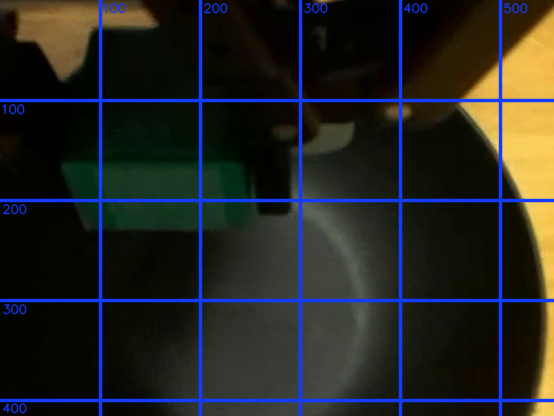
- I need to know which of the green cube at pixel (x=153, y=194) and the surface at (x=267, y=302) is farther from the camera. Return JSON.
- {"result": "surface at (x=267, y=302)"}
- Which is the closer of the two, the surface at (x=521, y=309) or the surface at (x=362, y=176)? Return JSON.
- {"result": "surface at (x=521, y=309)"}
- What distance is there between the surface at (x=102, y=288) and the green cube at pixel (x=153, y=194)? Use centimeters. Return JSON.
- {"result_cm": 14.2}
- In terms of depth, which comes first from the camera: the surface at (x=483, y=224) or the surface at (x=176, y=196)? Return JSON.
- {"result": "surface at (x=176, y=196)"}
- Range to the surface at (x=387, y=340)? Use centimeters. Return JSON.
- {"result_cm": 29.6}
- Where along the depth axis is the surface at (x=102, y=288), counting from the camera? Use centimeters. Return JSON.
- {"result_cm": 27.7}
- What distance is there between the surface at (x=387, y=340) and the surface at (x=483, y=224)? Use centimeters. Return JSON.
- {"result_cm": 6.6}
